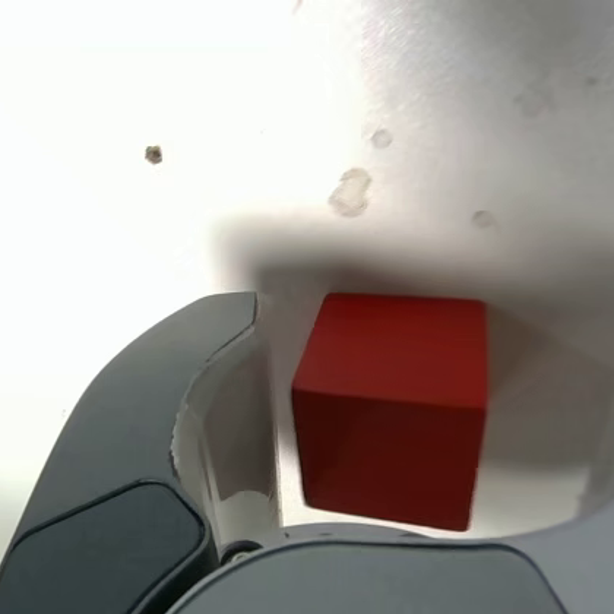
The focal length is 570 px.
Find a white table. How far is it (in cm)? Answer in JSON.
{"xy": [19, 220], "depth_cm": 16.7}
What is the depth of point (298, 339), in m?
0.163
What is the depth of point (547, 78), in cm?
10.8
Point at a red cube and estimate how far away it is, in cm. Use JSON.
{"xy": [392, 402], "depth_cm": 11.1}
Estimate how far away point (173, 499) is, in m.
0.072
